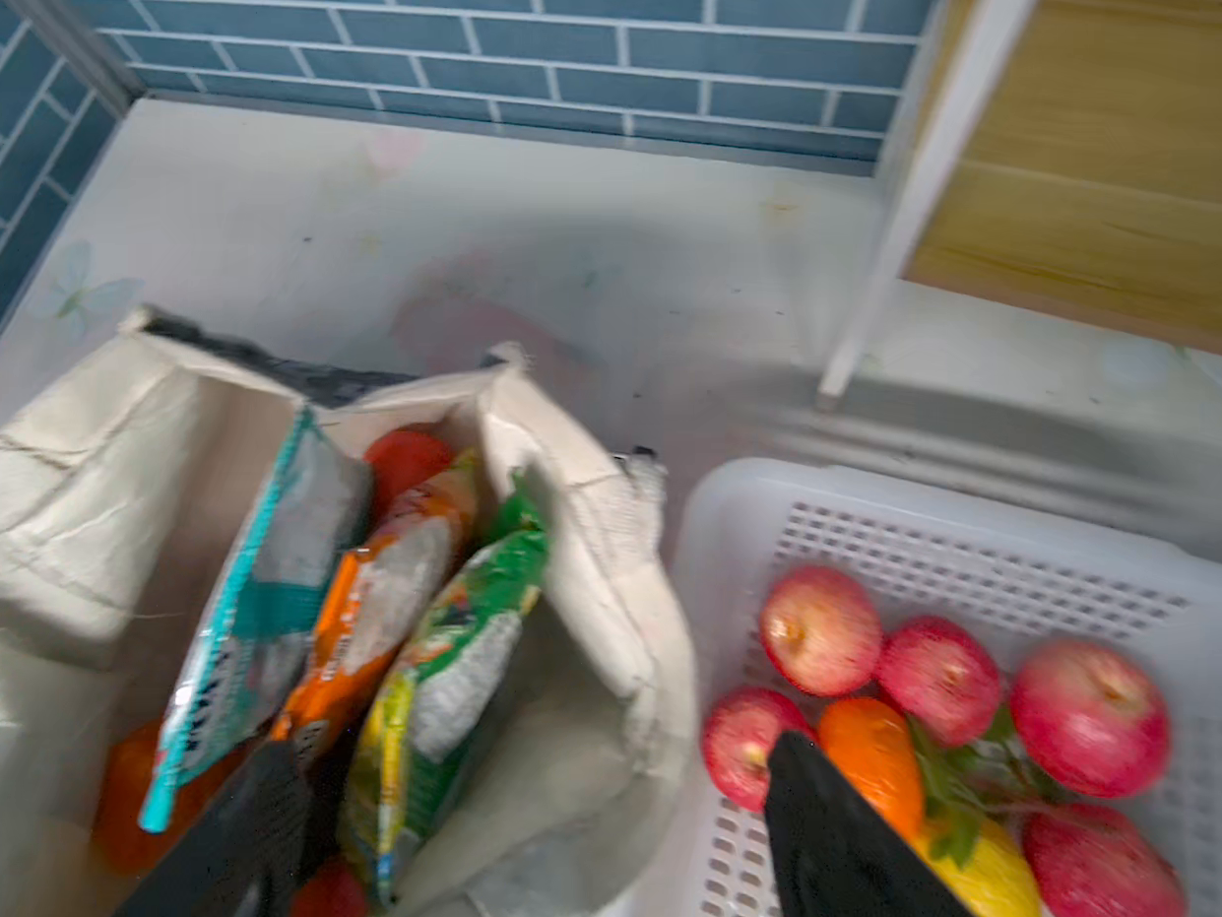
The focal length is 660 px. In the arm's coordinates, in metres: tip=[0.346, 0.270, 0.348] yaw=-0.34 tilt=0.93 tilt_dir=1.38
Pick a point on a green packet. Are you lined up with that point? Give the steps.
Green packet: pixel (423, 738)
Going straight down, the gripper lands at: (619, 742)
Error right in the picture ≈ -0.072 m
Error up in the picture ≈ 0.002 m
Picture right, in the arm's axes = (cos(yaw), sin(yaw)) = (cos(-0.34), sin(-0.34)) = (0.943, -0.333)
Picture up, in the arm's axes = (-sin(yaw), cos(yaw)) = (0.333, 0.943)
Move = error right · picture right + error up · picture up = -0.072 · (0.943, -0.333) + 0.002 · (0.333, 0.943) = (-0.067, 0.026) m
Goal = tip + move = (0.346, 0.270) + (-0.067, 0.026) = (0.279, 0.296) m
Distance to move = √((-0.067)² + 0.026²) = 0.072 m
Lined up (within 0.02 m)? 0.072 ≥ 0.02, so no
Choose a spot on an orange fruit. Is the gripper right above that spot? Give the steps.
Orange fruit: pixel (864, 738)
Going straight down, the gripper lands at: (619, 742)
Error right in the picture ≈ 0.113 m
Error up in the picture ≈ 0.000 m
Picture right, in the arm's axes = (cos(yaw), sin(yaw)) = (cos(-0.34), sin(-0.34)) = (0.943, -0.333)
Picture up, in the arm's axes = (-sin(yaw), cos(yaw)) = (0.333, 0.943)
Move = error right · picture right + error up · picture up = 0.113 · (0.943, -0.333) + 0.000 · (0.333, 0.943) = (0.107, -0.038) m
Goal = tip + move = (0.346, 0.270) + (0.107, -0.038) = (0.453, 0.232) m
Distance to move = √(0.107² + (-0.038)²) = 0.114 m
Lined up (within 0.02 m)? 0.114 ≥ 0.02, so no
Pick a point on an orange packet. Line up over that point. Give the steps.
Orange packet: pixel (391, 573)
Going straight down, the gripper lands at: (619, 742)
Error right in the picture ≈ -0.087 m
Error up in the picture ≈ 0.060 m
Picture right, in the arm's axes = (cos(yaw), sin(yaw)) = (cos(-0.34), sin(-0.34)) = (0.943, -0.333)
Picture up, in the arm's axes = (-sin(yaw), cos(yaw)) = (0.333, 0.943)
Move = error right · picture right + error up · picture up = -0.087 · (0.943, -0.333) + 0.060 · (0.333, 0.943) = (-0.062, 0.086) m
Goal = tip + move = (0.346, 0.270) + (-0.062, 0.086) = (0.284, 0.356) m
Distance to move = √((-0.062)² + 0.086²) = 0.106 m
Lined up to begin with (within 0.02 m)? 0.106 ≥ 0.02, so no
